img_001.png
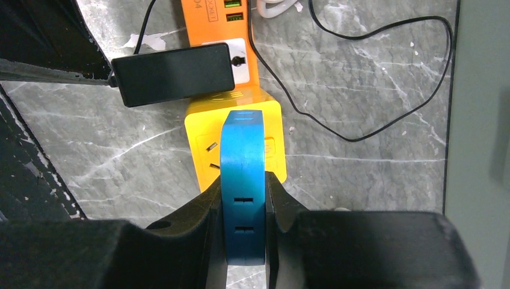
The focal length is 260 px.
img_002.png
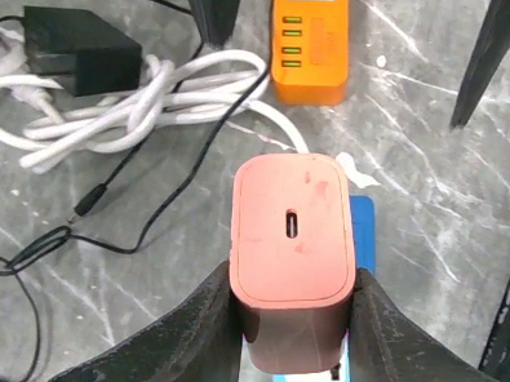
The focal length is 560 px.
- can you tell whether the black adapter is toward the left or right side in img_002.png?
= left
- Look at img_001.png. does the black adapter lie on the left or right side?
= left
